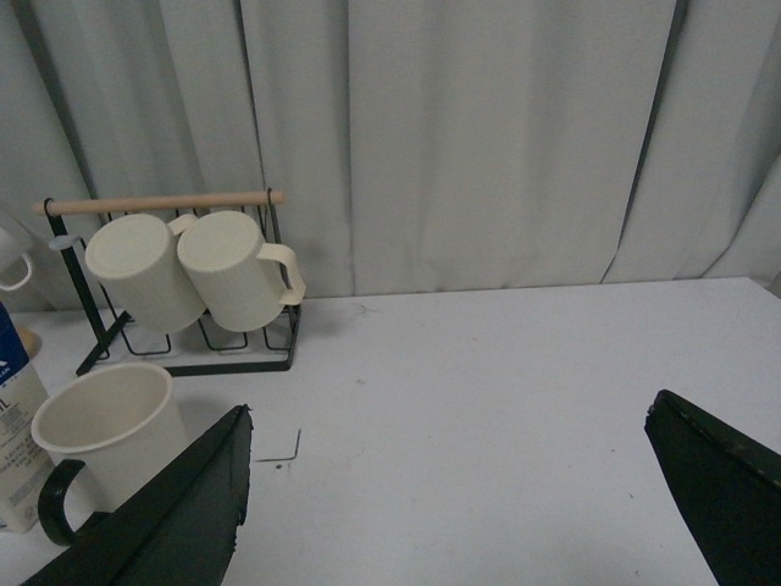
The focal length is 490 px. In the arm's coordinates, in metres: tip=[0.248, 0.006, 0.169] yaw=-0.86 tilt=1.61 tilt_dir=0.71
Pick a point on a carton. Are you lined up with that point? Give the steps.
Carton: pixel (20, 429)
Where the gripper would land, going straight down: below the image
Offset right in the image: about -0.279 m
Offset up in the image: about 0.181 m
Image right, in the arm's axes = (cos(yaw), sin(yaw)) = (cos(-0.86), sin(-0.86)) = (0.652, -0.758)
Image up, in the arm's axes = (-sin(yaw), cos(yaw)) = (0.758, 0.652)
Move = offset right * image right + offset up * image up = -0.279 * (0.652, -0.758) + 0.181 * (0.758, 0.652) = (-0.045, 0.329) m
Goal = tip + move = (0.248, 0.006) + (-0.045, 0.329) = (0.203, 0.335) m
Length of the move = sqrt((-0.045)^2 + 0.329^2) = 0.332 m
Lined up (within 0.02 m)? 0.332 >= 0.02, so no
